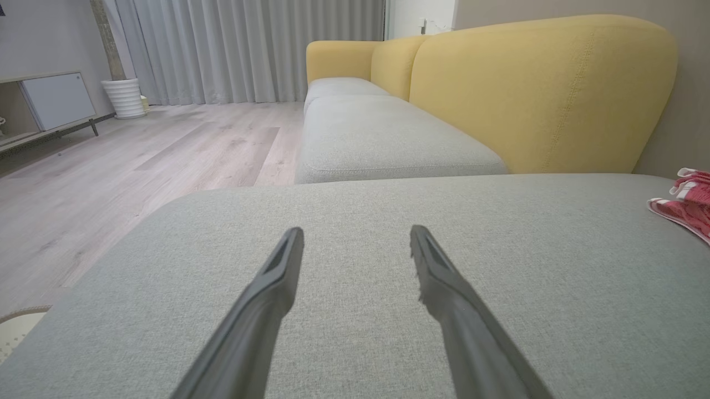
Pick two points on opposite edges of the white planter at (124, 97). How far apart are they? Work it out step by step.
Actual span ≈ 28.6 cm
Edge pixels: (111, 101), (140, 94)
Span in the image = √((140 - 111)² + (101 - 94)²) = 30 px
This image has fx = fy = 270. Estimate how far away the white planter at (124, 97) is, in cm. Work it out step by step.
Depth = focal length × actual span / span in the image = 270 × 28.6 / 30 = 257.4 cm
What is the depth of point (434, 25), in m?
1.914
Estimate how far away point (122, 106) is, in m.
2.668
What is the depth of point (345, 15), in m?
3.225
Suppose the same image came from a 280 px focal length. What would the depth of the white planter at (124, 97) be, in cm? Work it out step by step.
Depth = focal length × actual span / span in the image = 280 × 28.6 / 30 = 266.9 cm
